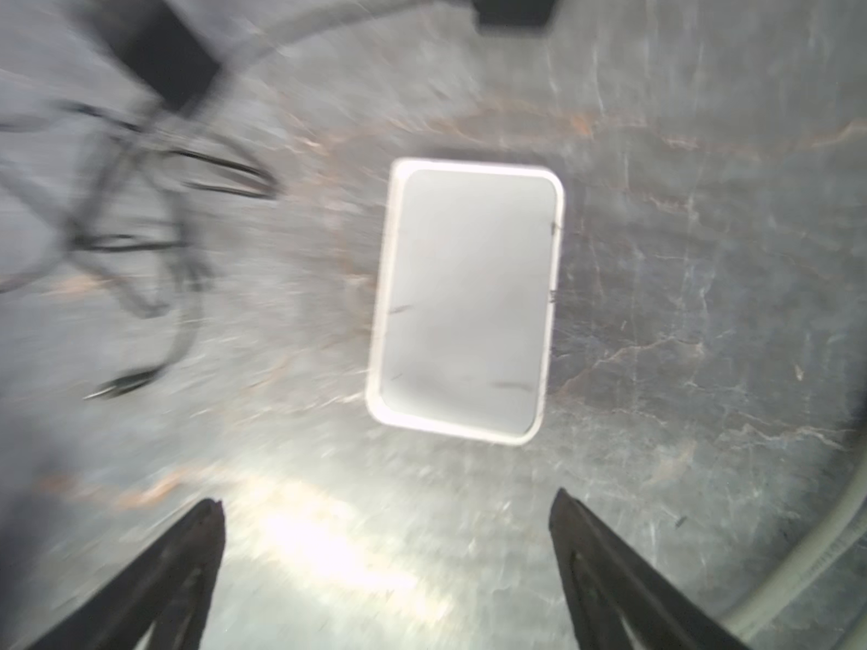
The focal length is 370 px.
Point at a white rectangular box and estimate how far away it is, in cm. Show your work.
Position in the image: (466, 295)
Edge pixels: (450, 436), (481, 162)
Size in pixels = sqrt((481 - 450)^2 + (436 - 162)^2) = 276 px
Physical size: about 10.7 cm
Distance = focal length * physical size / size in pixels = 370 * 10.7 / 276 = 14.3 cm
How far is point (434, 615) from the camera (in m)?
0.167
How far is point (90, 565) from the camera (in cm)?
19.3
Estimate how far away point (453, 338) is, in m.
0.152
